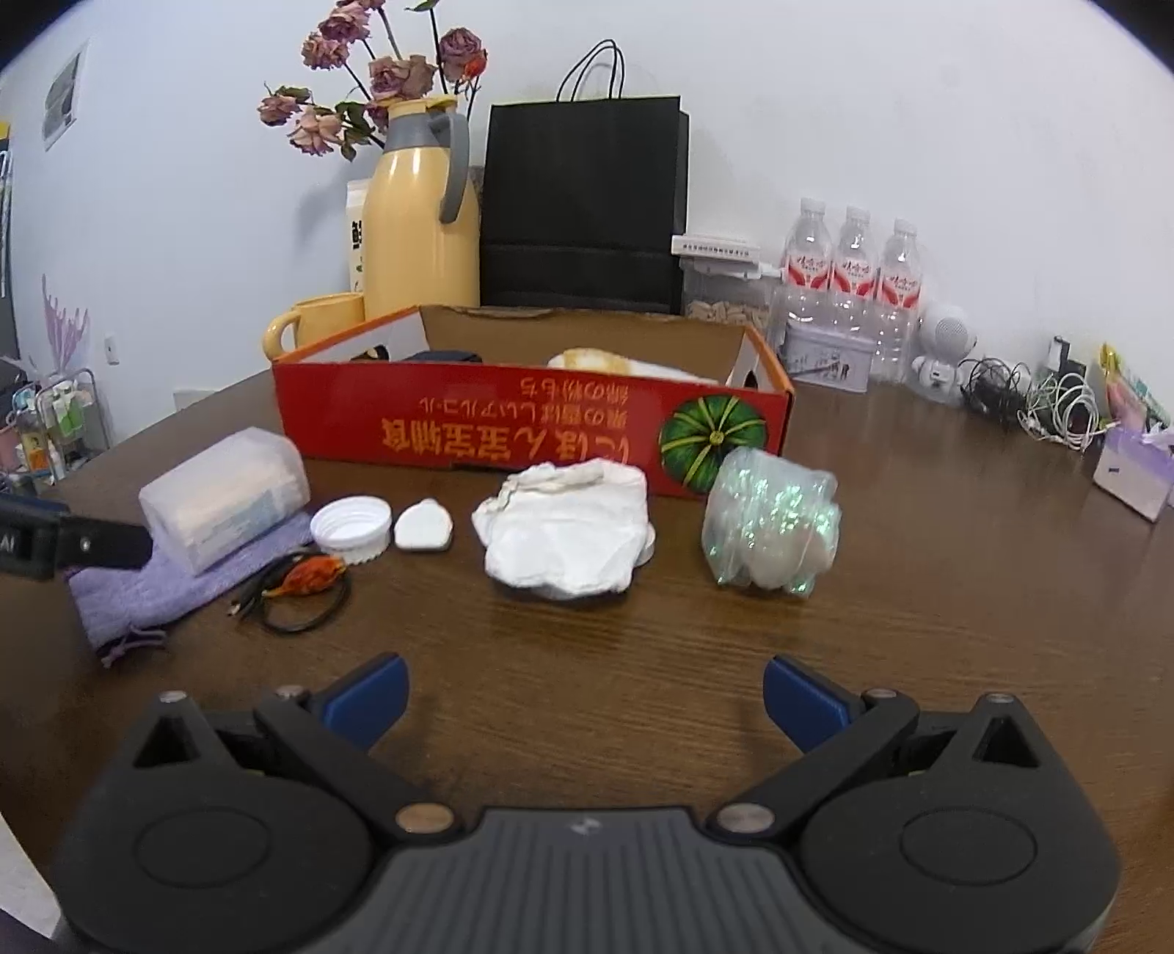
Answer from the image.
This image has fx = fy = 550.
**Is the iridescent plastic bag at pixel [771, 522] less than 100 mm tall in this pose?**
Yes.

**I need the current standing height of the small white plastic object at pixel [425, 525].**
I'd say 17 mm.

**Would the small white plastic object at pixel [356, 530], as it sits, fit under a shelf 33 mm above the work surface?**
Yes.

